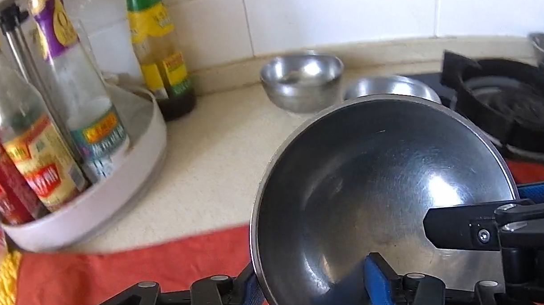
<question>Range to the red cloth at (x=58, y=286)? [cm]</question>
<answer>Close to 24.8 centimetres.</answer>
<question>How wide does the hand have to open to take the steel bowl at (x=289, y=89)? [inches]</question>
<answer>About 3.9 inches.</answer>
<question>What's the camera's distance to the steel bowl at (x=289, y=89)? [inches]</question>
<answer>Approximately 15.7 inches.</answer>
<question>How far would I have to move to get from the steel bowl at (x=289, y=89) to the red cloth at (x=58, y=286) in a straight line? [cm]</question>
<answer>roughly 34.9 centimetres</answer>
